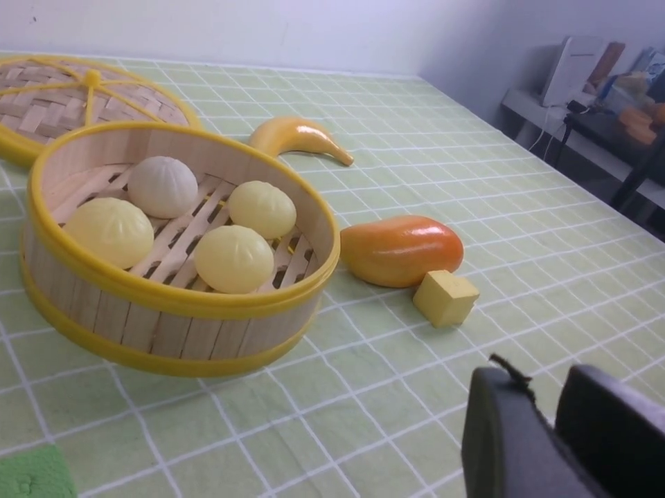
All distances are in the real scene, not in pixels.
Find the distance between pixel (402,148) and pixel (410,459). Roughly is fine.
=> About 55 cm
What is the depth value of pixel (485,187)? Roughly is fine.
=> About 88 cm
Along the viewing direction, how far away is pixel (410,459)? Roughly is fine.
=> About 41 cm
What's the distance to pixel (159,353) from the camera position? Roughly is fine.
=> About 38 cm
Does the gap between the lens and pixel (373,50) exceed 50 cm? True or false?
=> True
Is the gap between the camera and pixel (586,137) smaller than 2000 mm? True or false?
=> True
